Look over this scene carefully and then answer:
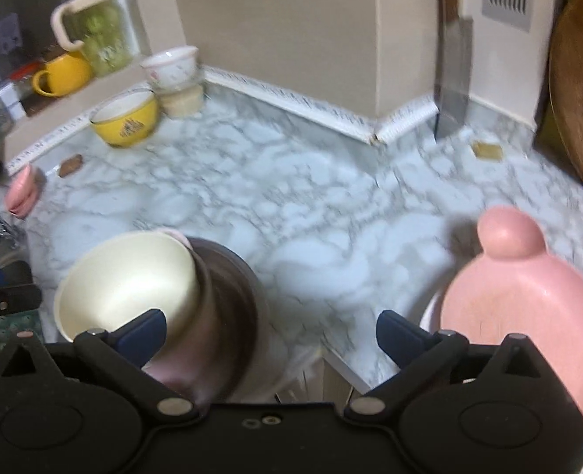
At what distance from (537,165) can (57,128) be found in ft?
2.895

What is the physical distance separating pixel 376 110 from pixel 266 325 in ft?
0.902

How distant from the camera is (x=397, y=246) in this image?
1.104ft

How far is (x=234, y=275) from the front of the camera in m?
0.265

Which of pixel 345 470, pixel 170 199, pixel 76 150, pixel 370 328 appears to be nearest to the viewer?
pixel 345 470

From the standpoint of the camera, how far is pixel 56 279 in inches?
13.51

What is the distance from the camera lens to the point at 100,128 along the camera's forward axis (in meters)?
0.479

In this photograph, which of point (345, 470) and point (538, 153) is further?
point (538, 153)

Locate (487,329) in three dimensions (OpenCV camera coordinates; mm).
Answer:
(167, 79, 234)

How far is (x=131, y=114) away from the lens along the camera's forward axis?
0.477 meters

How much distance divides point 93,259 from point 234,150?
0.304 metres

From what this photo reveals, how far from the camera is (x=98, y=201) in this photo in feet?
1.445

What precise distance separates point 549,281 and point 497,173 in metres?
0.235

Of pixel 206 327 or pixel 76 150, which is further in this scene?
pixel 76 150

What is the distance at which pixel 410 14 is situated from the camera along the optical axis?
11.67 inches

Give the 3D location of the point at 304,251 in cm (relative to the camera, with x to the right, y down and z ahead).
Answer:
(1.3, 1.5, 34.3)

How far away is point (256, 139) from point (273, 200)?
15.4cm

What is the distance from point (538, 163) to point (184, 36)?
73.0 centimetres

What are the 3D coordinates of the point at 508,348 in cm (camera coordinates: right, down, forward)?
(6.3, 3.2, 7.4)

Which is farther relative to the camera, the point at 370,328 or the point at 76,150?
the point at 76,150

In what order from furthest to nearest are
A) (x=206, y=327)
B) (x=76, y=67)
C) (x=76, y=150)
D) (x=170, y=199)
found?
1. (x=76, y=150)
2. (x=76, y=67)
3. (x=170, y=199)
4. (x=206, y=327)

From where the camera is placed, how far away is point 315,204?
0.390 meters

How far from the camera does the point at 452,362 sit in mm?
76
